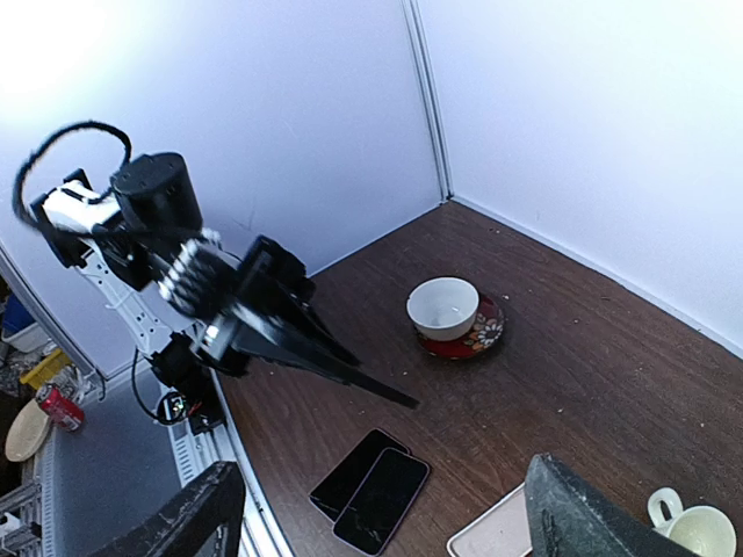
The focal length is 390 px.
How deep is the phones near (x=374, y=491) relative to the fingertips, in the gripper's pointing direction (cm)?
25.4 cm
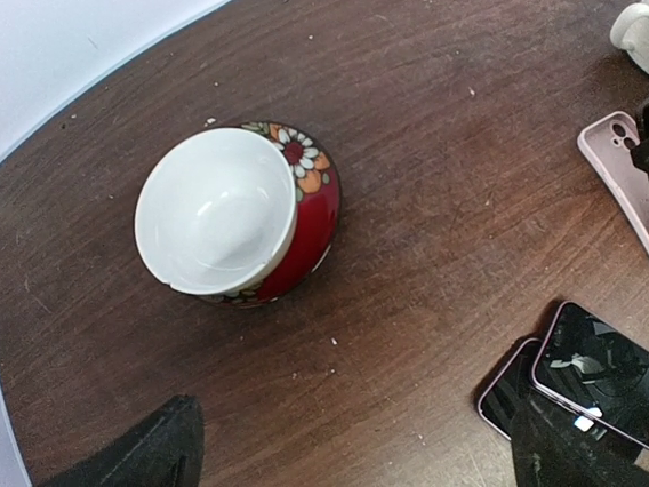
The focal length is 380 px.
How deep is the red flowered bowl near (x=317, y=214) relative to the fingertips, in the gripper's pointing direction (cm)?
20.0 cm
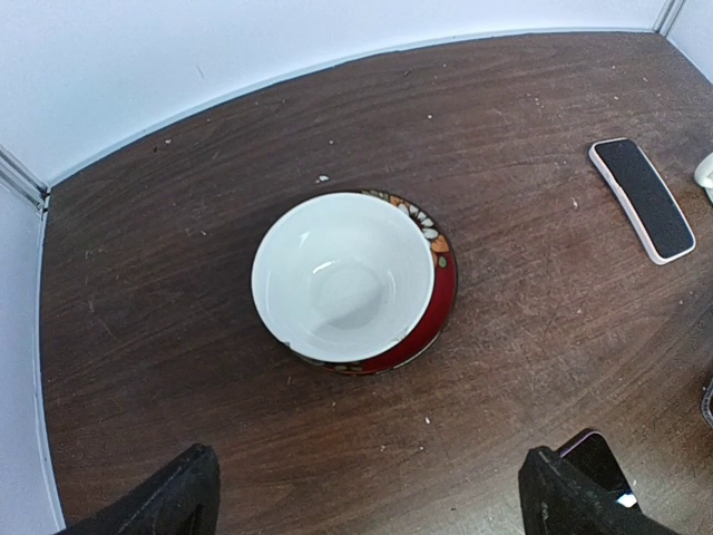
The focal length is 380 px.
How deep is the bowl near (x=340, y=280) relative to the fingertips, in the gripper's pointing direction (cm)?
19.4 cm
